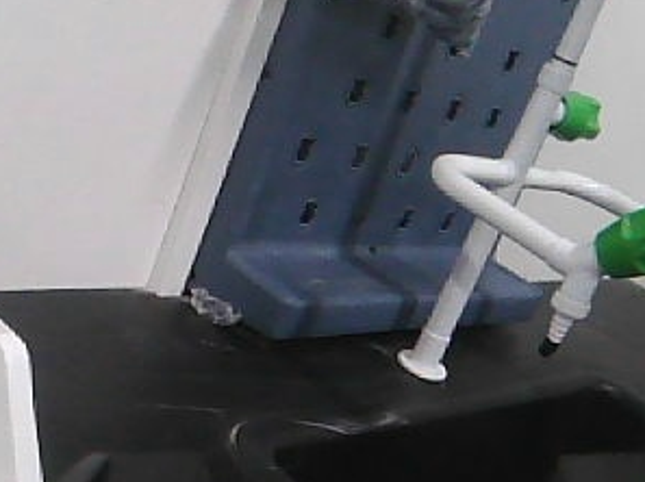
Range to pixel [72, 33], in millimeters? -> Looks like 695mm.
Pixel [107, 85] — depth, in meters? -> Depth: 0.734m.
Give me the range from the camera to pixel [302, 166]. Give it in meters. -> Roughly 0.863m from the viewpoint.
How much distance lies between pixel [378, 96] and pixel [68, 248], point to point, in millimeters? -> I'd say 282mm.
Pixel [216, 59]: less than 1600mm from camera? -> yes
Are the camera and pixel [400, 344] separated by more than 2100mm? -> no
